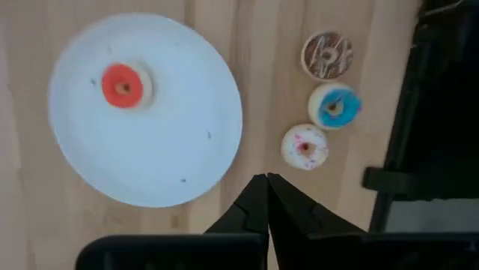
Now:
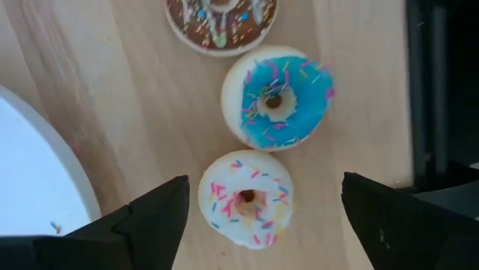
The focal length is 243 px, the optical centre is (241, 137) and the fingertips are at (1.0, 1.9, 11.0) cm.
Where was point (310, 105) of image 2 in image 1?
[349, 112]
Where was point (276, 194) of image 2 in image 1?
[322, 147]
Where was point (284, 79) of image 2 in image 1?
[341, 98]
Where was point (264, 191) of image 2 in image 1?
[316, 145]
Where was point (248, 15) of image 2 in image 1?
[336, 68]
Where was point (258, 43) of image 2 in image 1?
[335, 80]
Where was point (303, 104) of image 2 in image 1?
[346, 111]
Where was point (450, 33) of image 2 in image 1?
[419, 99]
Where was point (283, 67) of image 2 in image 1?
[343, 94]
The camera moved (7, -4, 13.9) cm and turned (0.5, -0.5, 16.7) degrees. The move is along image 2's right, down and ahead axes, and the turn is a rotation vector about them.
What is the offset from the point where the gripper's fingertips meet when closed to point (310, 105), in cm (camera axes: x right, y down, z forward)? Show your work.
In image 1: (349, 112)
Lens distortion: small
With the camera's turn undone = (349, 112) rotated by (-0.5, 0.5, -16.7) degrees = (340, 84)
Parallax in x = 340 - 310 = 30 px
Pixels from centre = 340 - 241 = 99 px
Depth = (focal length * move right - pixels from centre * move ahead) / parallax = (243 * 7 - 99 * 13.9) / 30 = (1701 - 1376.1) / 30 = 324.9 / 30 = 10.8 cm
Right of the camera = (x - centre x) * depth / focal length = (310 - 241) * 10.8 / 243 = 3.1 cm
Down from the camera = (y - centre y) * depth / focal length = (105 - 137) * 10.8 / 243 = -1.4 cm
From the fingertips = (right, down, depth) - fingertips = (3.1, -1.4, 10.8) - (1.0, 1.9, 11.0) = (2.1, -3.3, -0.2) cm
Between the fingers? no
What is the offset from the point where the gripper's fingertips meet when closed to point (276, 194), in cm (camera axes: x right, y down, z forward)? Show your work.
In image 1: (322, 147)
Lens distortion: small
With the camera's turn undone = (322, 147) rotated by (-0.5, 0.5, -16.7) degrees = (324, 125)
Parallax in y = 125 - 194 = -69 px
Pixels from centre = 125 - 137 = -12 px
Depth = (focal length * move down - pixels from centre * move ahead) / parallax = (243 * (-4) - (-12) * 13.9) / (-69) = (-972 - (-166.8)) / (-69) = -805.2 / (-69) = 11.7 cm
Right of the camera = (x - centre x) * depth / focal length = (276 - 241) * 11.7 / 243 = 1.7 cm
Down from the camera = (y - centre y) * depth / focal length = (194 - 137) * 11.7 / 243 = 2.7 cm
From the fingertips = (right, down, depth) - fingertips = (1.7, 2.7, 11.7) - (1.0, 1.9, 11.0) = (0.7, 0.8, 0.7) cm
Between the fingers? maybe
